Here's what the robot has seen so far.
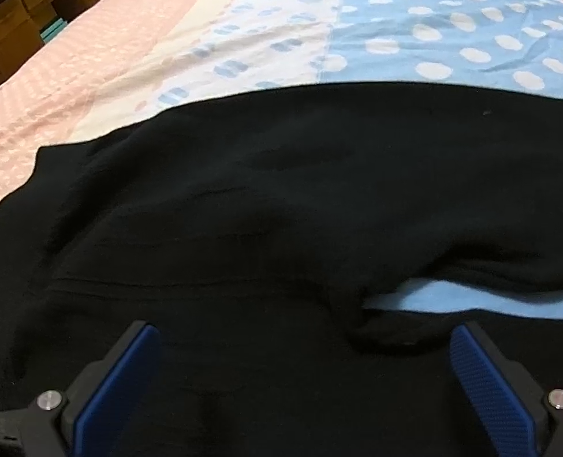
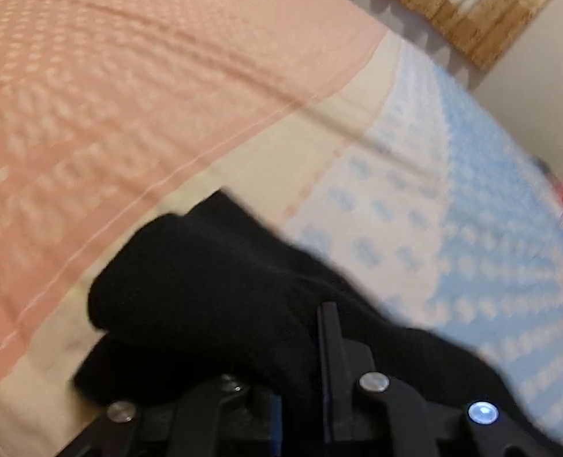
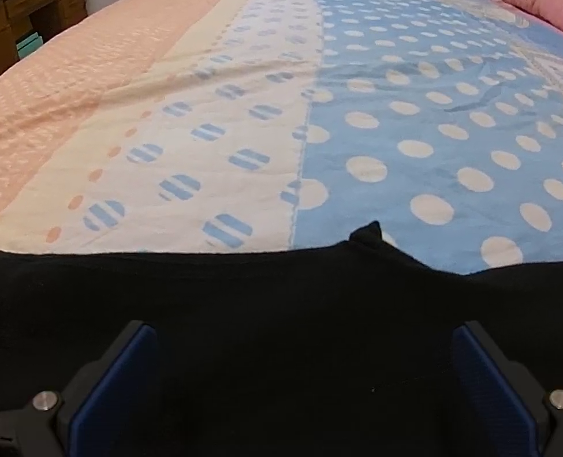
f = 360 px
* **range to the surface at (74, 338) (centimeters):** 14.5
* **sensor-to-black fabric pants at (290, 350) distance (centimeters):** 15.1
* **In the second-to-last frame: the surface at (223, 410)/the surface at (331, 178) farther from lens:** surface at (331, 178)
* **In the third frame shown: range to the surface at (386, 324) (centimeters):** 15.9
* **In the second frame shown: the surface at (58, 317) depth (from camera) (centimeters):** 13.1
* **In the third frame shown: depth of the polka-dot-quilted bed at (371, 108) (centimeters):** 31.5
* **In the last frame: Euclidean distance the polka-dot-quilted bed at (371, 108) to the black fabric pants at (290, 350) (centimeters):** 24.9
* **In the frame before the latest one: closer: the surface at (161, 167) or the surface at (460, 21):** surface at (161, 167)
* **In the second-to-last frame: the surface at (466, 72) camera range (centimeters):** 188.3
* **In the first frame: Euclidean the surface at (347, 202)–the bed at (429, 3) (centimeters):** 33.6
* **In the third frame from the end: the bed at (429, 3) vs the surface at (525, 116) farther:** bed at (429, 3)
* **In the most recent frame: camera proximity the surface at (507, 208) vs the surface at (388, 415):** surface at (388, 415)
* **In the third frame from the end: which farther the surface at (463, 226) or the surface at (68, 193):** surface at (68, 193)
